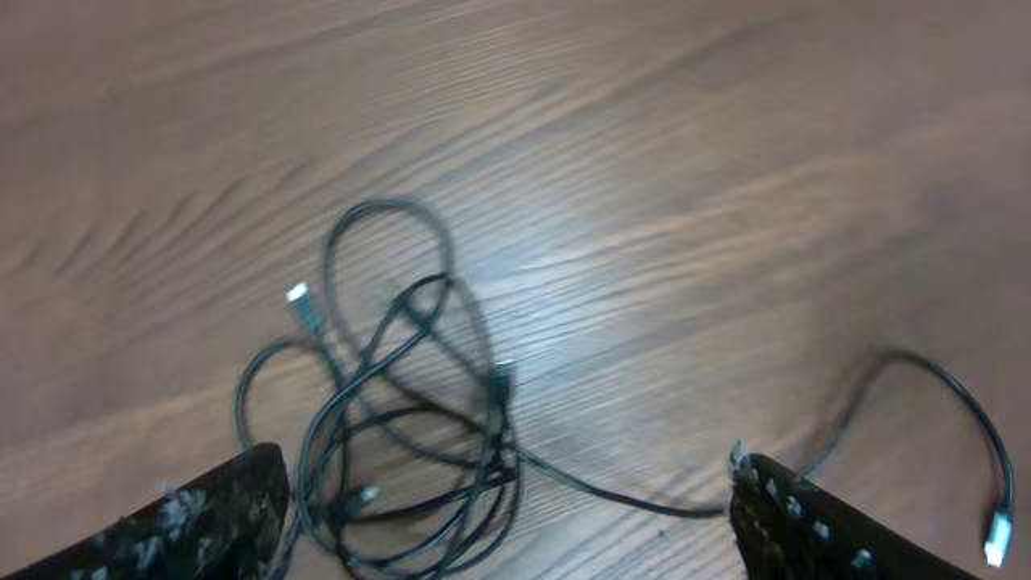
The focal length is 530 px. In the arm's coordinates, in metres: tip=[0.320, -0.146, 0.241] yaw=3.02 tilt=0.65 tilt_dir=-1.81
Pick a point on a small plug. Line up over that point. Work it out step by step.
Small plug: at (996, 545)
Where the gripper would land: (479, 415)
Offset right in the picture ≈ 0.347 m
Offset up in the picture ≈ -0.083 m
Picture right, in the arm's axes = (cos(yaw), sin(yaw)) = (cos(3.02), sin(3.02)) = (-0.993, 0.121)
Picture up, in the arm's axes = (-sin(yaw), cos(yaw)) = (-0.121, -0.993)
Move = offset right · picture right + offset up · picture up = 0.347 · (-0.993, 0.121) + (-0.083) · (-0.121, -0.993) = (-0.335, 0.124) m
New position = tip + move = (0.320, -0.146) + (-0.335, 0.124) = (-0.015, -0.022) m
Distance to move = √((-0.335)² + 0.124²) = 0.357 m
Lined up before moving (within 0.02 m)? 0.357 ≥ 0.02, so no
